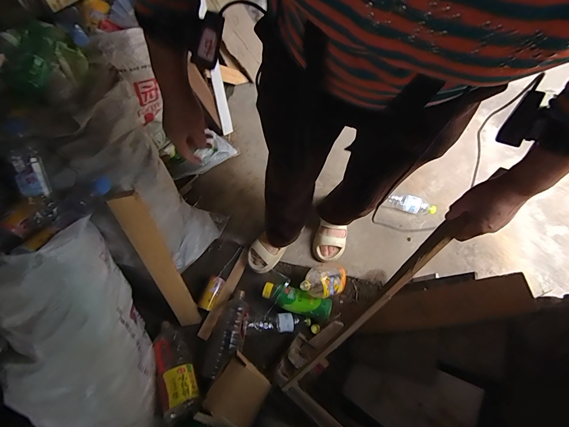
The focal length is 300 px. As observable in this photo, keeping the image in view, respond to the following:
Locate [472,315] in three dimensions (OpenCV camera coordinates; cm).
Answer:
(44.4, 24.1, 70.5)

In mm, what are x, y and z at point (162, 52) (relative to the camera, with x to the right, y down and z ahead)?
(-171, -225, 416)

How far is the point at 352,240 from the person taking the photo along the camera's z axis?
1119 millimetres

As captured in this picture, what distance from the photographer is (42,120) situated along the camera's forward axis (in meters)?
0.62

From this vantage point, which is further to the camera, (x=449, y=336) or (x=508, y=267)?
(x=508, y=267)

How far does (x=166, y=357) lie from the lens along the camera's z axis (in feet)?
3.07

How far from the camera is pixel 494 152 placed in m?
1.25

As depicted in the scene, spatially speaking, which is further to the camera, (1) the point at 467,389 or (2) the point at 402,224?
(2) the point at 402,224

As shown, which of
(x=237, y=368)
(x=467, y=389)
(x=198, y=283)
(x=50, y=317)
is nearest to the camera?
(x=50, y=317)

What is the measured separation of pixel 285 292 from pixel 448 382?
19.95 inches

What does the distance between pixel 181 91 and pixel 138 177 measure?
335 mm

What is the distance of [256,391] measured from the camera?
0.85 metres

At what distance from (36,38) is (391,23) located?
0.82 meters

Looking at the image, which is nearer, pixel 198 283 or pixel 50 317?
pixel 50 317

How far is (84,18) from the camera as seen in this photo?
729 millimetres

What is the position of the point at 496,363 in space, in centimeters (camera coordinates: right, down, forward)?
(46.8, 33.1, 65.8)

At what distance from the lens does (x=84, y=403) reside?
0.72 m

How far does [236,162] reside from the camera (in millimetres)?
1260

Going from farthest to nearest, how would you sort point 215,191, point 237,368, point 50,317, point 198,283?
point 215,191 → point 198,283 → point 237,368 → point 50,317

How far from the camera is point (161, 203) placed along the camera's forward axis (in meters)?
0.80

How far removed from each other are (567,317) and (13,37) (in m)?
1.27

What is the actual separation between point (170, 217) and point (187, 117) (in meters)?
0.43

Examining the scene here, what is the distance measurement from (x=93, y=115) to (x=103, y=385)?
0.62m
